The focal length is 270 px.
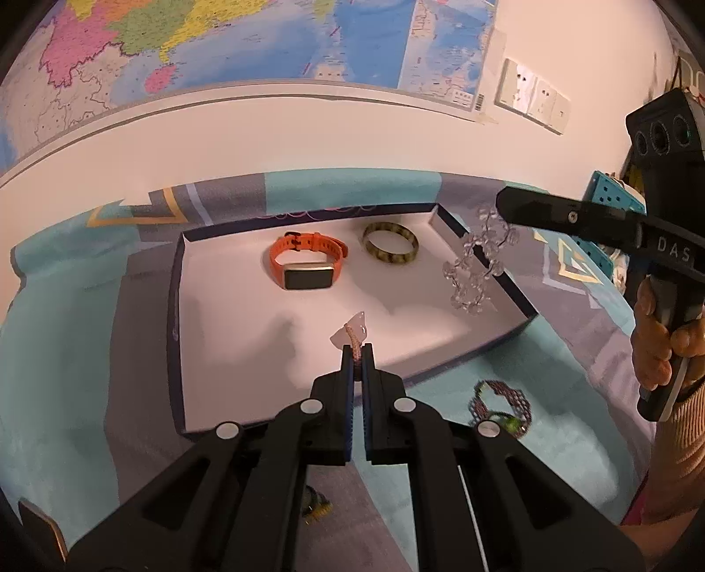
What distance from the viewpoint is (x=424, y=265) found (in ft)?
0.913

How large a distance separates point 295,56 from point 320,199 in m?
0.180

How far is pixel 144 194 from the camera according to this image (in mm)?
233

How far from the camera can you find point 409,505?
124 millimetres

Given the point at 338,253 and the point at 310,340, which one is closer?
the point at 310,340

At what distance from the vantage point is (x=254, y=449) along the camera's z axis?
6.3 cm

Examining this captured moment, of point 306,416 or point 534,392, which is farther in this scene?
point 534,392

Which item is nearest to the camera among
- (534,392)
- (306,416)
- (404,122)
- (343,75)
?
(306,416)

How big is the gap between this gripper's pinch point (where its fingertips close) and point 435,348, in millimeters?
105

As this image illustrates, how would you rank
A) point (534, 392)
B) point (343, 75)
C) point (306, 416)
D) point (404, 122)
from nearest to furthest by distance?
point (306, 416) → point (534, 392) → point (343, 75) → point (404, 122)

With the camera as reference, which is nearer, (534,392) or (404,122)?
(534,392)

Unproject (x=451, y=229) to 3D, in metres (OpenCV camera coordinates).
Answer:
(0.117, -0.066, 0.307)

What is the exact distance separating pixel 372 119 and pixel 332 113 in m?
0.052

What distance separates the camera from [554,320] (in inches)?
10.02

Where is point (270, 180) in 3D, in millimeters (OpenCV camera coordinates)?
(-97, -120, 287)

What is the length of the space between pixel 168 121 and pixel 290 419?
30.8 cm

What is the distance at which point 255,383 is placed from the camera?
6.55 inches

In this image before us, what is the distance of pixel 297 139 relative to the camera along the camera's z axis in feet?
0.917

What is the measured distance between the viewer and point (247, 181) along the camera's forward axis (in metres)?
0.278

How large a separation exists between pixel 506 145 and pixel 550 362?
37.9cm

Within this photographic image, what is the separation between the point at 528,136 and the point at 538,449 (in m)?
0.515

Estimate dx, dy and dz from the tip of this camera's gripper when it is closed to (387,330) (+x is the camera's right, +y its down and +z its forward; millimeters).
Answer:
(27, 3, 85)

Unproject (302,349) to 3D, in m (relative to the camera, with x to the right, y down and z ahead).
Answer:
(-0.038, 0.048, 0.191)

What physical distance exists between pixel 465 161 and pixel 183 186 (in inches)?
16.23

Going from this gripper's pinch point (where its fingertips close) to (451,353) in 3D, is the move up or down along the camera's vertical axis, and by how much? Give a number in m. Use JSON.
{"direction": "down", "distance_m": 0.023}

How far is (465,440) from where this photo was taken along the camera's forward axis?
0.067 metres

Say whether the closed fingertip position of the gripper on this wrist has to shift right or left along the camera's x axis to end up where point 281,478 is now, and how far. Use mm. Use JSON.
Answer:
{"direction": "left", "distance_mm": 17}
